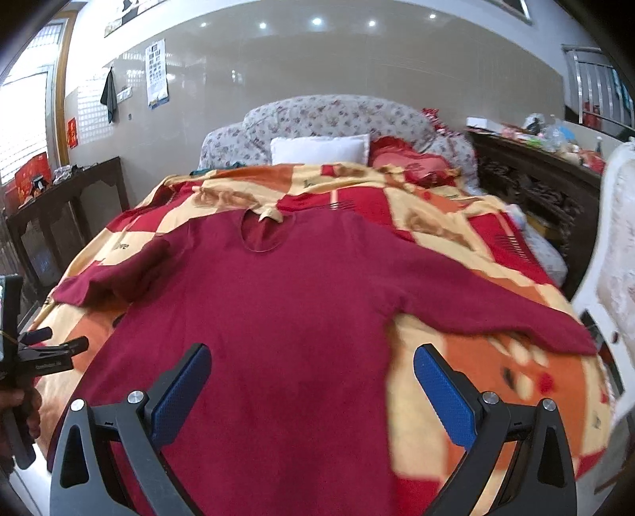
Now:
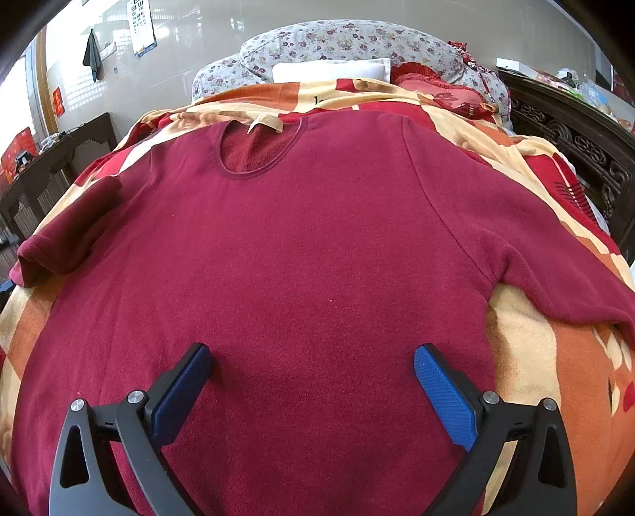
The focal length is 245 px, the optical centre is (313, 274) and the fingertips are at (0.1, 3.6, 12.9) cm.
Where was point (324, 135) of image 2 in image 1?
[309, 227]
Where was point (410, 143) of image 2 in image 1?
[357, 235]
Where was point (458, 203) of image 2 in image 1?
[381, 270]
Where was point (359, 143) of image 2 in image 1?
[329, 233]
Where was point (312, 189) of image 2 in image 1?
[300, 263]
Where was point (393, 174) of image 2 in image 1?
[346, 254]
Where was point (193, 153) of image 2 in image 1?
[222, 231]
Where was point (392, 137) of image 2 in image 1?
[348, 230]
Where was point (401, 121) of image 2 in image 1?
[355, 220]
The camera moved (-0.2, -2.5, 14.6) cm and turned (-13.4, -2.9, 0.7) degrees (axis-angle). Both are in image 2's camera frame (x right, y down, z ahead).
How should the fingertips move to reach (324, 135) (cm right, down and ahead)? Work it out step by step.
Same point in image 1: (309, 227)
Lens distortion: too large to triangulate
Estimated depth ≈ 20.6 cm
Right of the camera ≈ 1.1 cm
Down from the camera ≈ -13.2 cm
Offset = (right, down, depth) − fingertips = (1.1, -13.2, 20.6) − (0.1, 3.6, 12.9) = (1.0, -16.8, 7.7) cm
Between the fingers? no
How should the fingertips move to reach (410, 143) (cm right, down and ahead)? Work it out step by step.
Same point in image 1: (357, 235)
Lens distortion: too large to triangulate
Estimated depth ≈ 17.7 cm
Right of the camera ≈ 8.3 cm
Down from the camera ≈ -11.3 cm
Offset = (right, down, depth) − fingertips = (8.3, -11.3, 17.7) − (0.1, 3.6, 12.9) = (8.2, -14.9, 4.8) cm
Between the fingers? no
